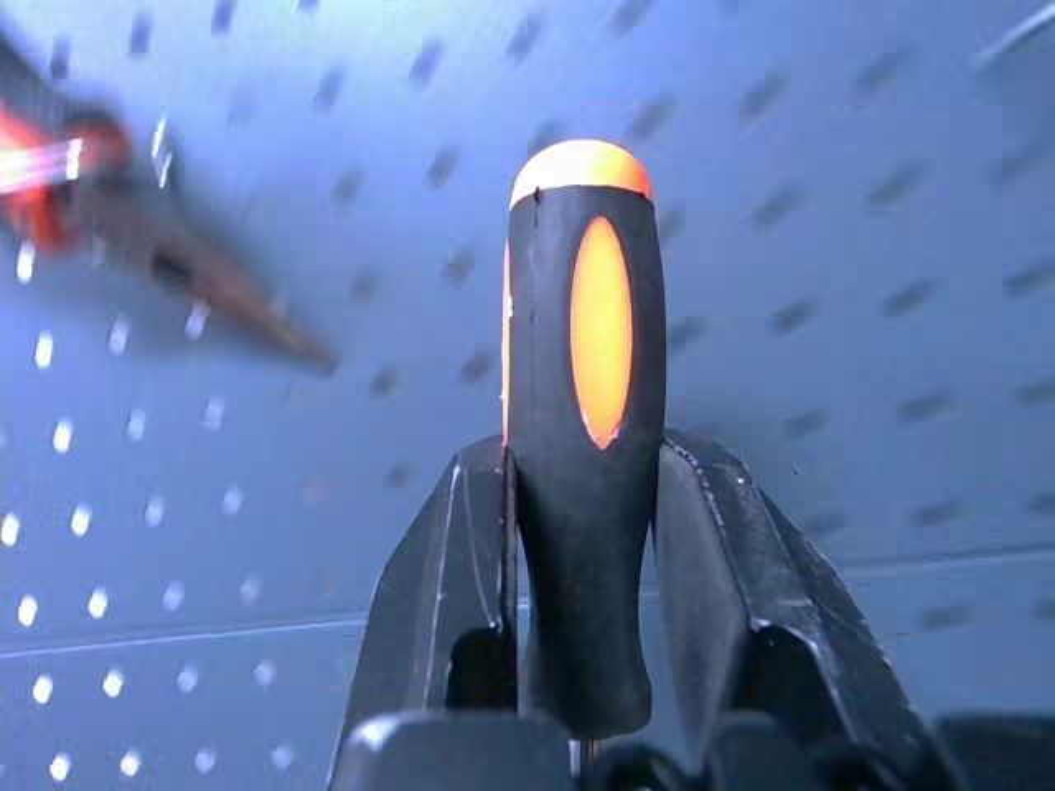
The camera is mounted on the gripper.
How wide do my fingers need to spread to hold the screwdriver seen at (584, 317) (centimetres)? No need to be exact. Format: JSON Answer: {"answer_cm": 2}
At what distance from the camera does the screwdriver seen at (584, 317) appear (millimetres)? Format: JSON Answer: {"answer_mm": 85}
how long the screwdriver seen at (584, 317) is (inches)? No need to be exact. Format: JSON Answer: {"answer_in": 3}
